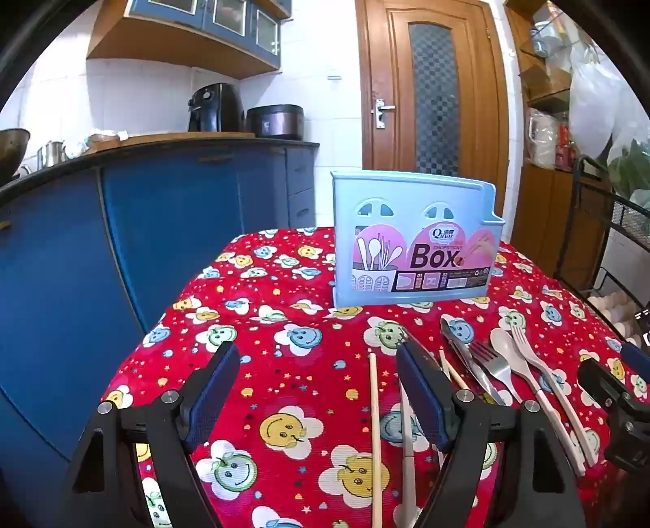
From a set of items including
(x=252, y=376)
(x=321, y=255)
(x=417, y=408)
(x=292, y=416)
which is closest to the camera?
(x=417, y=408)

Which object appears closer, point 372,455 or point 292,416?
point 372,455

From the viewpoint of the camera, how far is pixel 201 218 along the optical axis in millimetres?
622

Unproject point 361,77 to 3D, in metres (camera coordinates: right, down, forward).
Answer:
(0.232, -1.120, 1.053)

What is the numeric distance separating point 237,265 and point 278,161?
0.774 meters

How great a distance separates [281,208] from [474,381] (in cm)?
105.0

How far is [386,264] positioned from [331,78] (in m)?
1.444

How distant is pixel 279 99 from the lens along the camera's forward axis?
1.249 meters

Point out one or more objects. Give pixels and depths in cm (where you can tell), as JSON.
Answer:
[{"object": "light blue chopstick box", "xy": [414, 240], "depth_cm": 21.8}, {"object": "cream fork", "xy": [556, 388]}, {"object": "cream spoon", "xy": [509, 357], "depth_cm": 16.7}, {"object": "blue kitchen counter", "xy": [121, 228], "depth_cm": 38.2}, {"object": "red smiley tablecloth", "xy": [283, 366], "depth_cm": 18.5}]

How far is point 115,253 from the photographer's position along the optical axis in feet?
1.261

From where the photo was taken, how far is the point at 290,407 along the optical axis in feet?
0.500

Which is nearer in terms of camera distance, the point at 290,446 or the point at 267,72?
the point at 290,446

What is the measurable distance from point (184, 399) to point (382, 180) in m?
0.204

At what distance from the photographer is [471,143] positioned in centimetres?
106.1

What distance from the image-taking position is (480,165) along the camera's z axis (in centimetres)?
110.0

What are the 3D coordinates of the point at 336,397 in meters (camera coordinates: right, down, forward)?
(0.012, 0.083, 0.161)

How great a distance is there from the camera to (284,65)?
1126 millimetres

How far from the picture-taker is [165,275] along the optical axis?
1.725 ft
